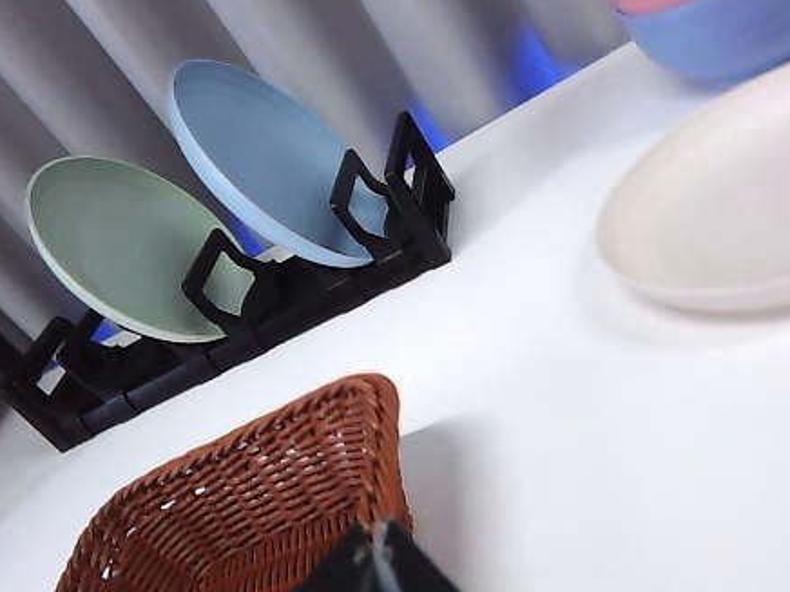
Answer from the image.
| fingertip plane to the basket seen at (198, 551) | 10.8 in |
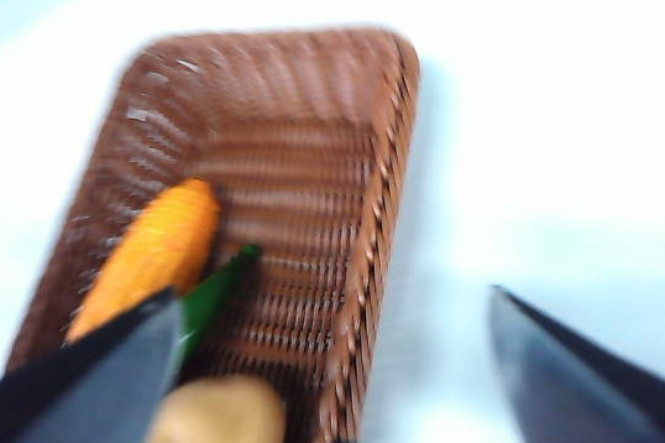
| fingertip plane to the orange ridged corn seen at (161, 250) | 6.4 in |
